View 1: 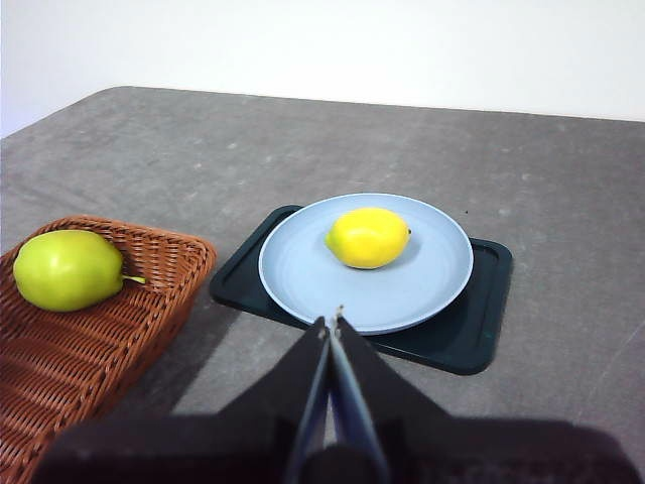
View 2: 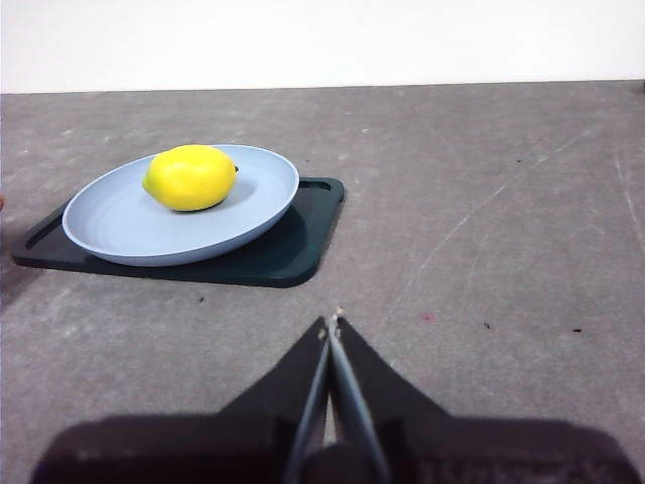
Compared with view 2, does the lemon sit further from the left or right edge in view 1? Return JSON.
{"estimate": "left"}
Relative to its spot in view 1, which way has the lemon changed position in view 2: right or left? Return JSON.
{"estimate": "left"}
